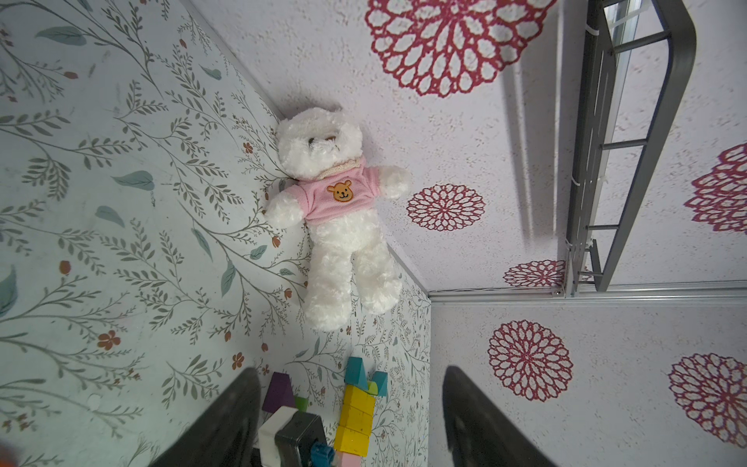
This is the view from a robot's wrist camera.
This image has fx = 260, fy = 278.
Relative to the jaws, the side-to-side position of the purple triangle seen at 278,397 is 9 cm left.
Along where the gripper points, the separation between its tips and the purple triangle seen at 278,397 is 14 cm.
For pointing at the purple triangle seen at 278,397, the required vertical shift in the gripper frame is down.
